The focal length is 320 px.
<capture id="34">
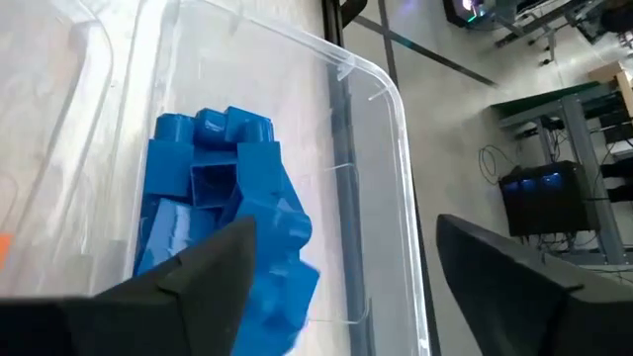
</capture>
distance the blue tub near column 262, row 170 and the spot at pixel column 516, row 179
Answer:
About 2.67 metres apart.
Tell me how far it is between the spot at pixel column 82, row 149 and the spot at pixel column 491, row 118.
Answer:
Best guess: 3.06 metres.
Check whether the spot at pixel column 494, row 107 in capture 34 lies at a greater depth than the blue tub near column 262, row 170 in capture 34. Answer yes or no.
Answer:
Yes.
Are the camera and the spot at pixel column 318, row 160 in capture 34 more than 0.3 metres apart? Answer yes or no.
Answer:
Yes.
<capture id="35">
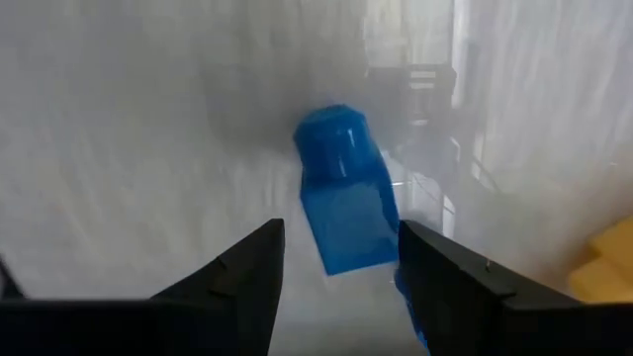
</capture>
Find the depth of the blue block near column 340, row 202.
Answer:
The depth is 0.12 metres.
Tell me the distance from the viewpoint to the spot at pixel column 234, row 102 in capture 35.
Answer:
Somewhere near 0.13 metres.
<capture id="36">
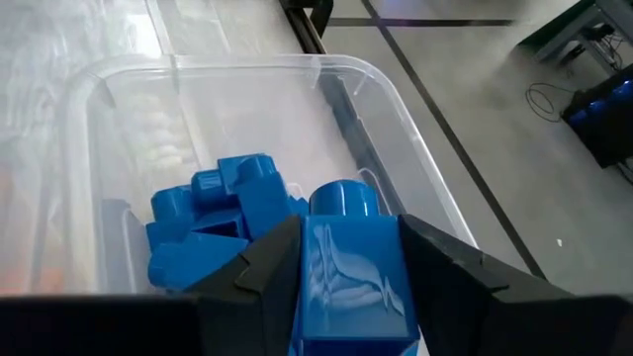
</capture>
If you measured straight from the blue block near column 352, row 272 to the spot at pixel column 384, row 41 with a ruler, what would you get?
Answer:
I get 2.10 metres.
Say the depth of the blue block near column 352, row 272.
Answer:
Maybe 0.09 metres.
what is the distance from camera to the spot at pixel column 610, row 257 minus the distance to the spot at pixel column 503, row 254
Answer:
Close to 0.24 metres.
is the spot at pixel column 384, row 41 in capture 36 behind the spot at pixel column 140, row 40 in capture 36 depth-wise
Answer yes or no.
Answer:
Yes.
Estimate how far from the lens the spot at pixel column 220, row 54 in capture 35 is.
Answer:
Close to 0.12 metres.
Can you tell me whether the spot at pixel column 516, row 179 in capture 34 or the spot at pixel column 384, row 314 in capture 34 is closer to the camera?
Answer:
The spot at pixel column 384, row 314 in capture 34 is nearer.
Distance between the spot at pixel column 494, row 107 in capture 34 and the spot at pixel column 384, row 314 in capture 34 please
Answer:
Around 3.04 metres, point to point.
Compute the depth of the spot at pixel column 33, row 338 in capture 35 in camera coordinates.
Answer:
It's about 0.04 metres away.
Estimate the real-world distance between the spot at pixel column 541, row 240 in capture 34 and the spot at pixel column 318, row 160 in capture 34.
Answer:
That's roughly 2.83 metres.
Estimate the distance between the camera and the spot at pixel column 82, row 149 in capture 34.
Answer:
It's roughly 0.13 metres from the lens.
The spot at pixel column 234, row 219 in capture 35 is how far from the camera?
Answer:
Its depth is about 0.15 metres.
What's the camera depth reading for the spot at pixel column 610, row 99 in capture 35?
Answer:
Close to 0.13 metres.
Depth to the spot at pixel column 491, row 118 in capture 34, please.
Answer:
Around 2.70 metres.
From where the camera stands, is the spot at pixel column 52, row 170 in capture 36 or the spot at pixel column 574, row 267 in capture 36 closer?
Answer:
the spot at pixel column 52, row 170 in capture 36
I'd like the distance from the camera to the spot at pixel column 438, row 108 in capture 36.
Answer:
1.84 metres from the camera.
